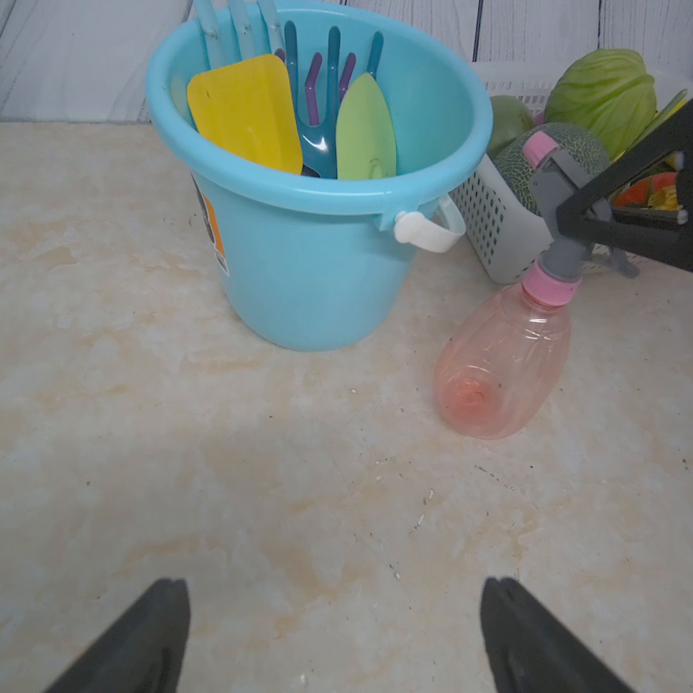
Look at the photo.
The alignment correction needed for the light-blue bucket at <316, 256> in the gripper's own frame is 2 mm to the left and 34 mm up.
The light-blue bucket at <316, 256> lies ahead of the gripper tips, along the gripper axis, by 178 mm.
